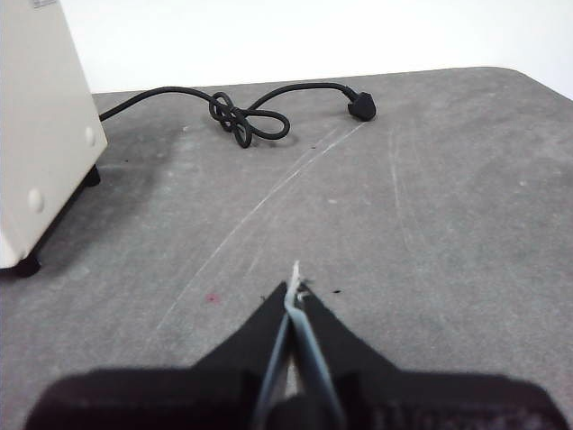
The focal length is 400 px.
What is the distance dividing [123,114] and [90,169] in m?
0.220

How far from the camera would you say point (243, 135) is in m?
0.510

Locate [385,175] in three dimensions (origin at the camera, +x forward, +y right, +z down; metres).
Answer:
(0.419, 0.102, -0.041)

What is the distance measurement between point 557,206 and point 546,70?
1.620ft

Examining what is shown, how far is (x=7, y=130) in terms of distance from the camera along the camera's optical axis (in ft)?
0.927

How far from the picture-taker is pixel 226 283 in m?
0.300

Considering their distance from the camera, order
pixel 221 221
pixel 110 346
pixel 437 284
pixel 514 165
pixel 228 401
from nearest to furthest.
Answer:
pixel 228 401 → pixel 110 346 → pixel 437 284 → pixel 221 221 → pixel 514 165

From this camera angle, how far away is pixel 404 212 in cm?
36.0

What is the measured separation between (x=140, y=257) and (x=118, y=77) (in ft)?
1.652

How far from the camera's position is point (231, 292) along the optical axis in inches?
11.52

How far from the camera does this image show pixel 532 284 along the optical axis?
0.279 meters

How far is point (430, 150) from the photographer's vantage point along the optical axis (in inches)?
18.04

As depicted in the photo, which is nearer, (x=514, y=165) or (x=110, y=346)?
(x=110, y=346)

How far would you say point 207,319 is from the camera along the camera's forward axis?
273 millimetres

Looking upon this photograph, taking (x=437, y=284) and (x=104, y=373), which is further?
(x=437, y=284)

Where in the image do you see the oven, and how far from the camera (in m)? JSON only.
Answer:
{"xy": [34, 134], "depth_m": 0.313}

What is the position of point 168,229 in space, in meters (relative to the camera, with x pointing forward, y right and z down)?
(0.362, -0.104, 0.013)

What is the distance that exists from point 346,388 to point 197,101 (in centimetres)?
64.0
